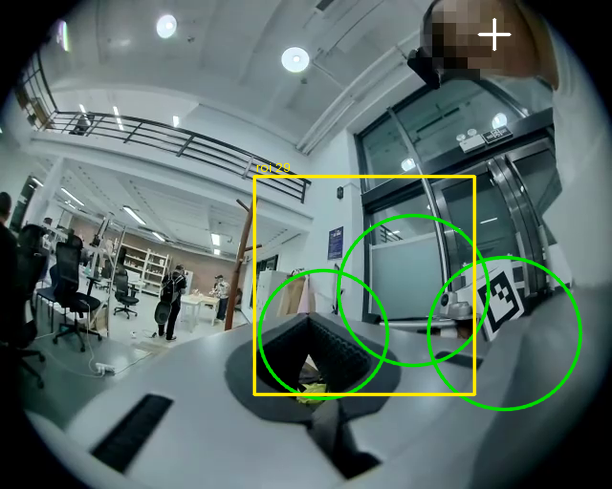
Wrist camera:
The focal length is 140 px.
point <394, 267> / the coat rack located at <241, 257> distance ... 6 feet.
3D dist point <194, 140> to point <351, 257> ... 11 feet.
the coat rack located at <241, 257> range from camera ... 2 feet.
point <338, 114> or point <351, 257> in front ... Point <351, 257>.
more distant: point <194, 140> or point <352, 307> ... Point <194, 140>.
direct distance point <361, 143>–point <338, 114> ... 3 feet.
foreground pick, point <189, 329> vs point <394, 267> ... Point <394, 267>.
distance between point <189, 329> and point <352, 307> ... 13 feet.
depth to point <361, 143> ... 9 feet.
